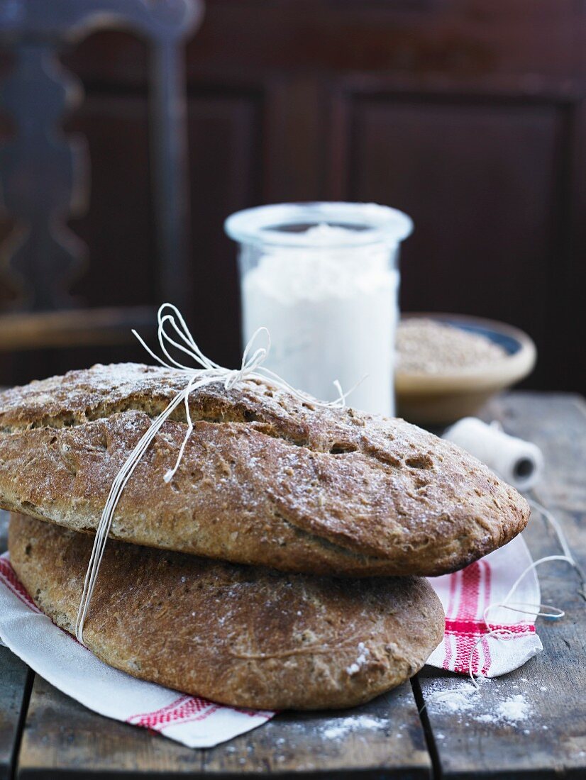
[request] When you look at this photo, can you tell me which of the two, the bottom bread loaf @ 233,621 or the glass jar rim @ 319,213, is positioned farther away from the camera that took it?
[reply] the glass jar rim
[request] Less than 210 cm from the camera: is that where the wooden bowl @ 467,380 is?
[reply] yes
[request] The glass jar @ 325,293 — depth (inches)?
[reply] 35.8 in
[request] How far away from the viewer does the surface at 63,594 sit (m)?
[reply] 0.716 m
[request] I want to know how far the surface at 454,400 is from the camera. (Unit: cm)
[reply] 100.1 cm
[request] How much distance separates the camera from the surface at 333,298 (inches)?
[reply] 35.8 in
